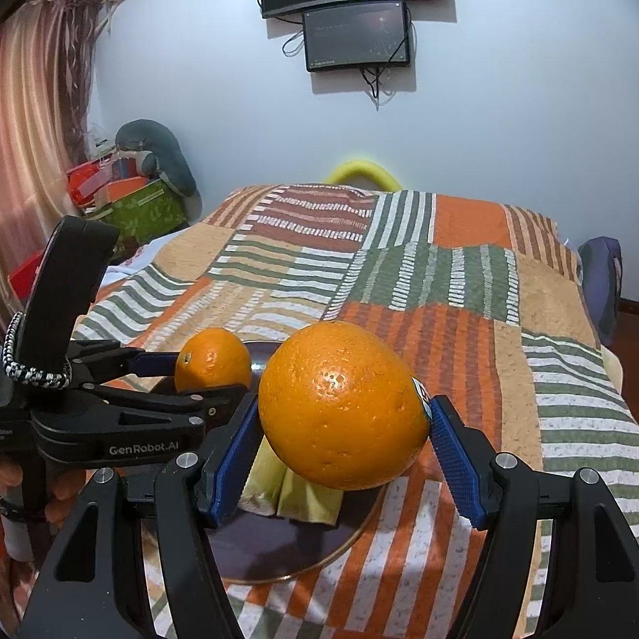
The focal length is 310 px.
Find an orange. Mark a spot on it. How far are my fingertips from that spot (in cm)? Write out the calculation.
Where the fingertips would meet: at (346, 409), depth ≈ 12.9 cm
Orange: at (343, 416), depth ≈ 9.0 cm
Ahead = object depth - fingertip depth = 9.0 - 12.9 = -3.9 cm
Right of the fingertips ≈ -0.1 cm
Down from the fingertips ≈ -0.9 cm
Distance = sqrt(ahead^2 + right^2 + down^2) = sqrt((-3.9)^2 + (-0.1)^2 + (-0.9)^2) = 4.0 cm
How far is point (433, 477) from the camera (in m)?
0.178
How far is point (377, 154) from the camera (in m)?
1.095
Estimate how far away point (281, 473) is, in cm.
16.3
